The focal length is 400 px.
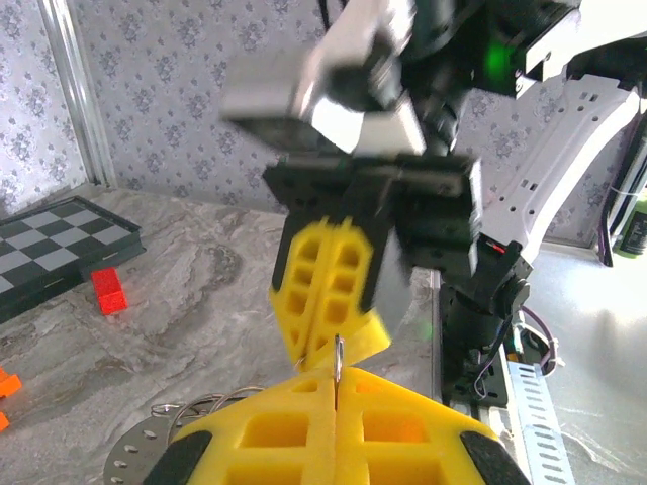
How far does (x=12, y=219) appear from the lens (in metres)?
0.606

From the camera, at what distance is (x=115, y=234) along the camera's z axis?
1.934 ft

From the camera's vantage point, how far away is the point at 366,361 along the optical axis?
0.467 meters

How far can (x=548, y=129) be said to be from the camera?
1.351ft

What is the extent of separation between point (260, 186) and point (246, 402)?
0.785 meters

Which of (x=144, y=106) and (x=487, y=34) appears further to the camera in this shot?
(x=144, y=106)

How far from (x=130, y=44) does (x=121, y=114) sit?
144 millimetres

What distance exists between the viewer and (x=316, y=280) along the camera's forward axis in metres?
0.168

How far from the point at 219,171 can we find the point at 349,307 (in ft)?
2.418

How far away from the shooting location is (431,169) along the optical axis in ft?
0.553

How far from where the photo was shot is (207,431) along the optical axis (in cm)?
6.4

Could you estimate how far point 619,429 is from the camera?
0.408 metres

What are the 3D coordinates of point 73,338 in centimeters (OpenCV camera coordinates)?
(-30.3, 11.4, 46.6)

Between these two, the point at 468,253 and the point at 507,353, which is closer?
the point at 468,253

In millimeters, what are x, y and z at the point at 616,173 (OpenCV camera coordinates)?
(483, -118, 659)

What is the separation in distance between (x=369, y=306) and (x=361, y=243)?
2.6cm
